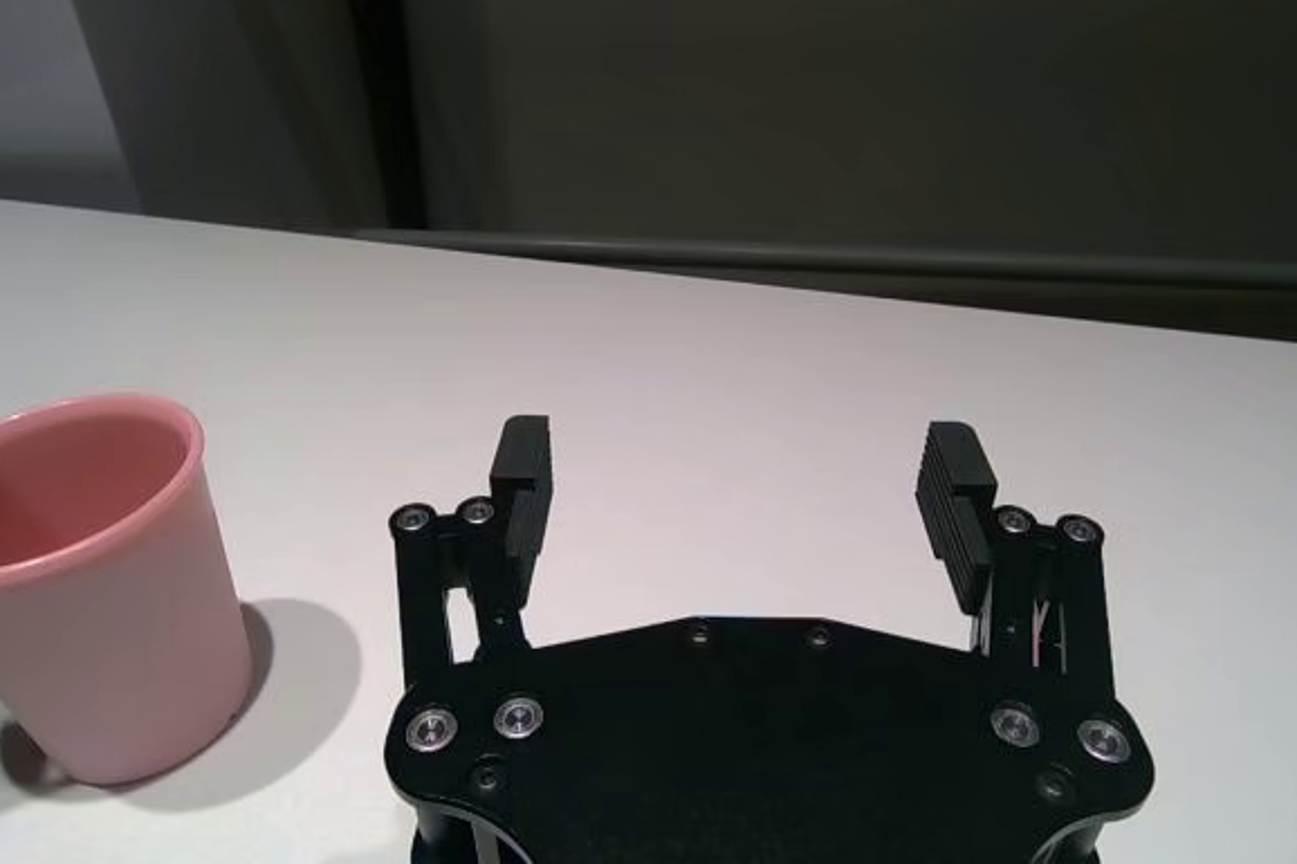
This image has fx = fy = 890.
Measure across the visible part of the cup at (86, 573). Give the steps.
Real size: about 9.9 cm
Edge pixels: (49, 407), (133, 781)
Apparent size = sqrt((133 - 49)^2 + (781 - 407)^2) = 383 px
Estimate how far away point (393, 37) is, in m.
0.938
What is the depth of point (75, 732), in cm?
21.2
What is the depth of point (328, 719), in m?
0.244
